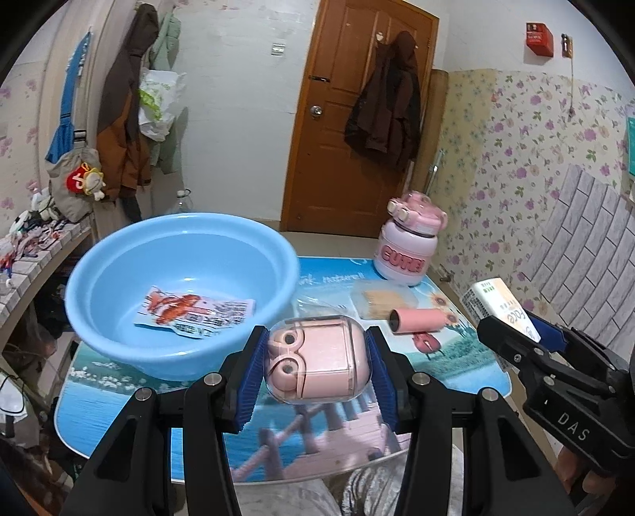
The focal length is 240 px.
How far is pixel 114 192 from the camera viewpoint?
30.12 inches

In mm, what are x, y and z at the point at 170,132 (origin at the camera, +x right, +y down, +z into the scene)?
(-815, -761, 1025)

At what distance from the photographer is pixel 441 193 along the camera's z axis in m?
1.460

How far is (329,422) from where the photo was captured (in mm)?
198

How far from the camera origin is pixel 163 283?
0.298 meters

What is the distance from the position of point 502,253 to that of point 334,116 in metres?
1.320

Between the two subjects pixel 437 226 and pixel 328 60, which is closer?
pixel 437 226

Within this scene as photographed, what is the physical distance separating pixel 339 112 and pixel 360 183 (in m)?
0.543

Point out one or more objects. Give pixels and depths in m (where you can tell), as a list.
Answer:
- table (167,381)
- pink case (318,363): 0.094 m
- pink jug (409,248): 0.389 m
- basin (131,337): 0.219 m

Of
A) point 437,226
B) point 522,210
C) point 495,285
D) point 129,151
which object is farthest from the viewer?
point 522,210

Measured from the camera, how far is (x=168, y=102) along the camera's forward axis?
2.596 ft

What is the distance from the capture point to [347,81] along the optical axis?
1253mm

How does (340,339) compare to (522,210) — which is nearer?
(340,339)

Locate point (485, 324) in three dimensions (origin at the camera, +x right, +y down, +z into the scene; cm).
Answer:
(10.7, 3.5, 12.6)

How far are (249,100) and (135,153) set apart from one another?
0.815 m

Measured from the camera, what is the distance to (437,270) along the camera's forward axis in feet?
4.902

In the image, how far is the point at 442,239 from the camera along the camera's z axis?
1477 millimetres

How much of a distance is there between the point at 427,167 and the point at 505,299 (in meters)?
1.681
